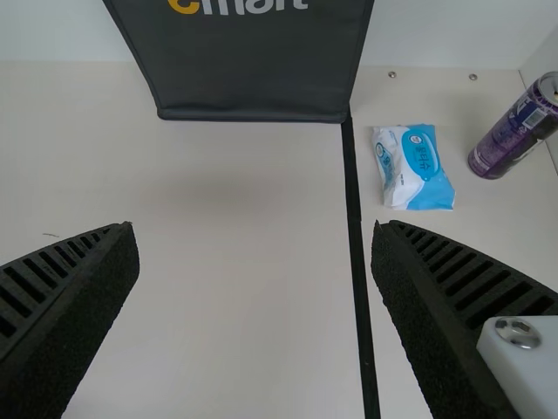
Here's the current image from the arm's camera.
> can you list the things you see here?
a blue and white packet, a purple can, a dark bag or box with lettering, a black strip on a pale surface, and two gripper fingers.
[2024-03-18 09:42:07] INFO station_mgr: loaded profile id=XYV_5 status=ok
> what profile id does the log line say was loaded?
XYV_5
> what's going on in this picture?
a gripper's dark ridged fingers are held over a pale table with a black strip down it, a small blue and white packet, a purple can and a dark bag or box at the back.
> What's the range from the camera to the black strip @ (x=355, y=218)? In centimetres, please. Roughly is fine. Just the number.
47
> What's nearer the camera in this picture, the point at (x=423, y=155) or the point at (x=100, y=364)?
point at (x=100, y=364)
